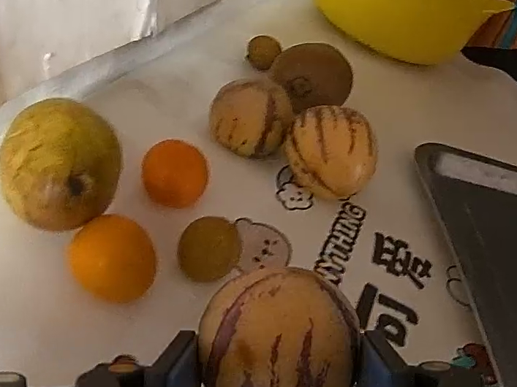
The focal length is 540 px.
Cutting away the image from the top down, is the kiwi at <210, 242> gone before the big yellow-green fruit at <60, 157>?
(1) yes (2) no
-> 2
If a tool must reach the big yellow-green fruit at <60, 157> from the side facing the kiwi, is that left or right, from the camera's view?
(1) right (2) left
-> 1
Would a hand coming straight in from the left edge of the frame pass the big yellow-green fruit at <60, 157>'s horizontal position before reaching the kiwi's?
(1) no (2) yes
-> 2
